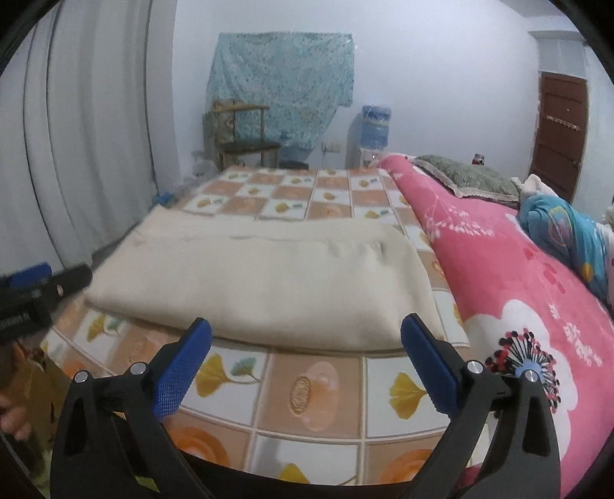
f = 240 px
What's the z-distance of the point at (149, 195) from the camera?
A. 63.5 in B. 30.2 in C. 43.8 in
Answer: A
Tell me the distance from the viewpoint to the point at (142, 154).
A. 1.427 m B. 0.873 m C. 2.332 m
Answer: A
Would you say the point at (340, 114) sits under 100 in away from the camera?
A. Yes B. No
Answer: A
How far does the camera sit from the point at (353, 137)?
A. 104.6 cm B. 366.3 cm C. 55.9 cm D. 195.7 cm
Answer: D
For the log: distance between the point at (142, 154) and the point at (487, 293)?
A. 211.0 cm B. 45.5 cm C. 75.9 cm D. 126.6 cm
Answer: A
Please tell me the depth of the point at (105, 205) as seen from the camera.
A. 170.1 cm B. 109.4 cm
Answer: B
